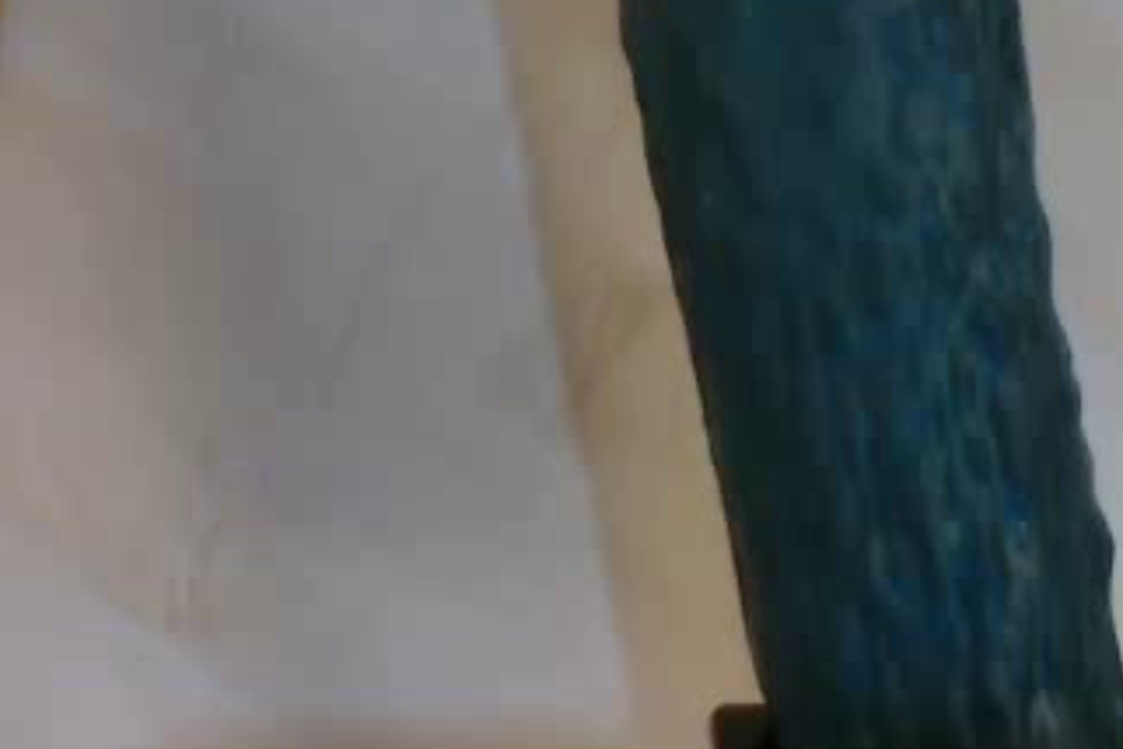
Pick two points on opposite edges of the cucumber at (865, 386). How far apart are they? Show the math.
Physical size ~ 2.8 cm
Edges: (708, 417), (1068, 347)
Size in pixels = sqrt((1068 - 708)**2 + (417 - 347)**2) = 367 px
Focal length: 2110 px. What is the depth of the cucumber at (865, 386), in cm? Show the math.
Distance from the camera = focal length * physical size / size in pixels = 2110 * 2.8 / 367 = 16.1 cm
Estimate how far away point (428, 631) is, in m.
0.259
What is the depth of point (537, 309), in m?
0.265
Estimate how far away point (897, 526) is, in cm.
15.5
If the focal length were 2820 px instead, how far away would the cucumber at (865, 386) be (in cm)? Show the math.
Distance from the camera = focal length * physical size / size in pixels = 2820 * 2.8 / 367 = 21.5 cm
